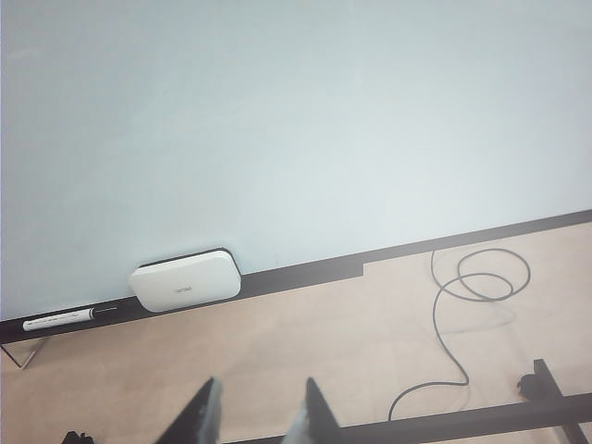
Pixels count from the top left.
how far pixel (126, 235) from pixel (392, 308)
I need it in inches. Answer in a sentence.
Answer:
Pixel (126, 235) and pixel (392, 308) sit about 40.8 inches from each other.
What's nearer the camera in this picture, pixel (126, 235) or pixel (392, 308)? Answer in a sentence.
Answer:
Between pixel (126, 235) and pixel (392, 308), the one that comes first in depth is pixel (126, 235).
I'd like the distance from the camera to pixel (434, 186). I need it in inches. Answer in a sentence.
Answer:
Measured from the camera, pixel (434, 186) is 17.6 inches away.
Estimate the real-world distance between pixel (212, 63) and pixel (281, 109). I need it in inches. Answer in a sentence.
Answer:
The Euclidean distance from pixel (212, 63) to pixel (281, 109) measures 3.0 inches.
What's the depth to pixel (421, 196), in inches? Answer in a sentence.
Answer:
In this image, the depth of pixel (421, 196) is roughly 17.9 inches.
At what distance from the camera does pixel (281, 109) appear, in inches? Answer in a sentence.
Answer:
By my estimate, pixel (281, 109) is 16.2 inches from the camera.
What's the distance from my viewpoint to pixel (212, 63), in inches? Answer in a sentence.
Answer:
The estimated depth of pixel (212, 63) from the camera is 15.5 inches.
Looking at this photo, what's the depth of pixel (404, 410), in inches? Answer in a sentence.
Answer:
The estimated depth of pixel (404, 410) from the camera is 41.5 inches.
